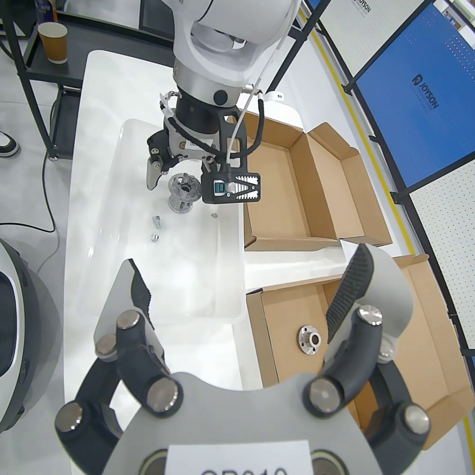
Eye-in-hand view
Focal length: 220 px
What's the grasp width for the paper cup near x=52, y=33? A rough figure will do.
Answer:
~0.07 meters
